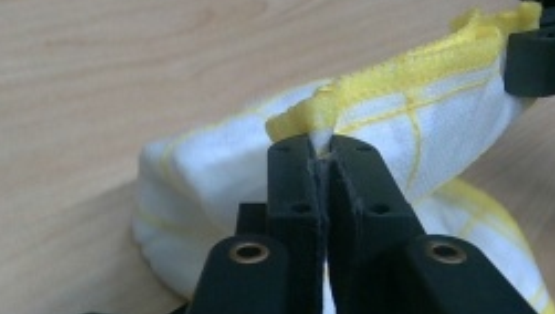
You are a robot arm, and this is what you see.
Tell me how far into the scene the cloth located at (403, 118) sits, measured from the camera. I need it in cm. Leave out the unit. 13.9
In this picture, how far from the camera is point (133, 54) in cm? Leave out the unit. 24.3
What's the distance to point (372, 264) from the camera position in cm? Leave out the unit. 7.7
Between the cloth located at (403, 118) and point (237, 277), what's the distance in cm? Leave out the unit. 8.8
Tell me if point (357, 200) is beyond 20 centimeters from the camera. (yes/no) no
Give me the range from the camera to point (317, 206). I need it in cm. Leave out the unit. 8.3
